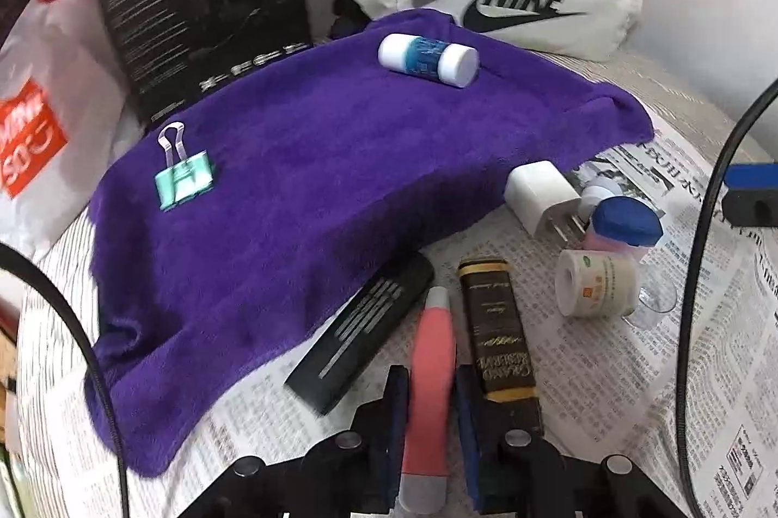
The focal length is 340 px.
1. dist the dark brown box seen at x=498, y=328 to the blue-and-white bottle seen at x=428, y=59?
It comes to 21.1 cm.
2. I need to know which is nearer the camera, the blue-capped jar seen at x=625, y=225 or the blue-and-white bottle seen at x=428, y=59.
Closer: the blue-capped jar
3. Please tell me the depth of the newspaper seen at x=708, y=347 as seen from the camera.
Approximately 12.7 cm.
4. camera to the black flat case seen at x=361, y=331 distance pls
Approximately 12.7 cm.
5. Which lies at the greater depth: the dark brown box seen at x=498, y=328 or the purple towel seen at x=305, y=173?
The purple towel, by depth.
